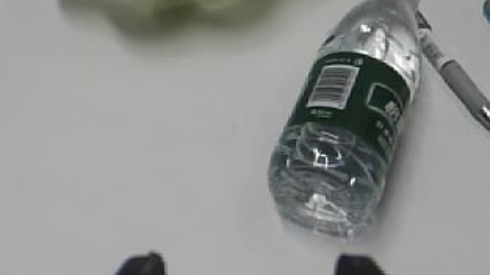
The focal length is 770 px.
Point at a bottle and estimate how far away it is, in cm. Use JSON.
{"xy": [334, 149], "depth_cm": 37.4}
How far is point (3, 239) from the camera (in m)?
0.423
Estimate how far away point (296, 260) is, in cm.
39.7
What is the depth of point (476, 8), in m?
0.508
